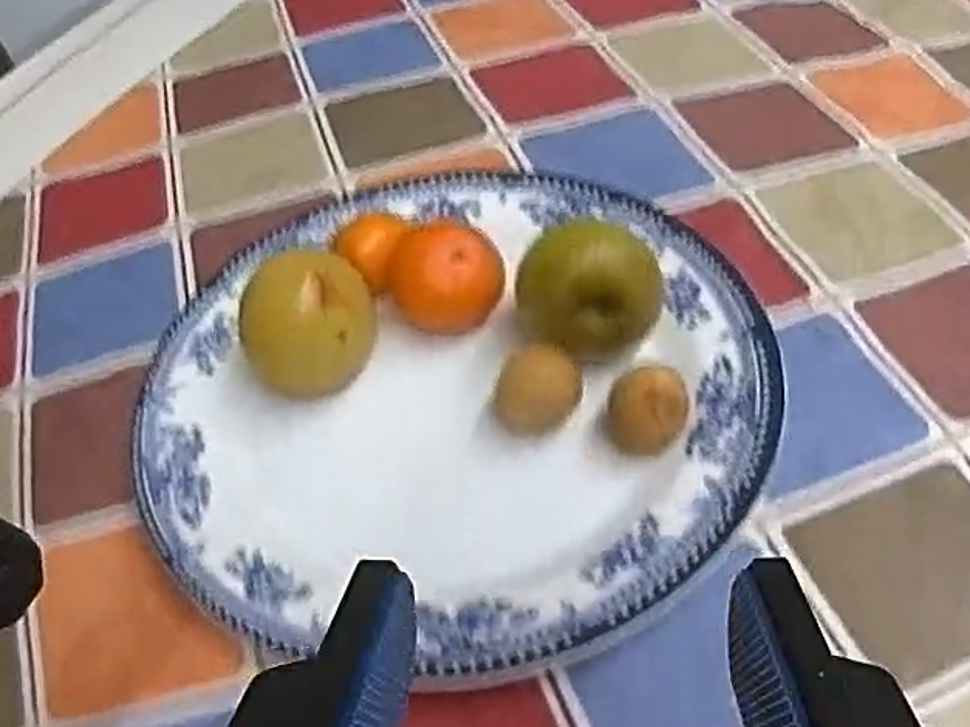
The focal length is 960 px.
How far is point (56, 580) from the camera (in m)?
0.274
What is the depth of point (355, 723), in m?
0.091
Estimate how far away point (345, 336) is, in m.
0.303
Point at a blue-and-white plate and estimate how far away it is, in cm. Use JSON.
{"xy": [526, 545], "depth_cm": 27.9}
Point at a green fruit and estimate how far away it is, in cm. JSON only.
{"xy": [587, 286], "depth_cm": 30.3}
